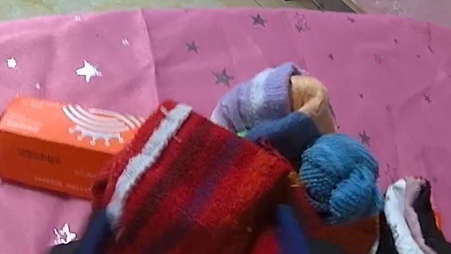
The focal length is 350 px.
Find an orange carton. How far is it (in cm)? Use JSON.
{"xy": [57, 145], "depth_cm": 13.4}
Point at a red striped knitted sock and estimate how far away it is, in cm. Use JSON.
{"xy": [194, 210], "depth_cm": 10.4}
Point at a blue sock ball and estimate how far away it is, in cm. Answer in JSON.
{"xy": [342, 175], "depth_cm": 10.8}
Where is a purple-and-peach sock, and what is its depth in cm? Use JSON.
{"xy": [280, 95], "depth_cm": 13.1}
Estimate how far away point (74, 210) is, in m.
0.140
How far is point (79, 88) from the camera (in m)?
0.181
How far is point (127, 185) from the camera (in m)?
0.107
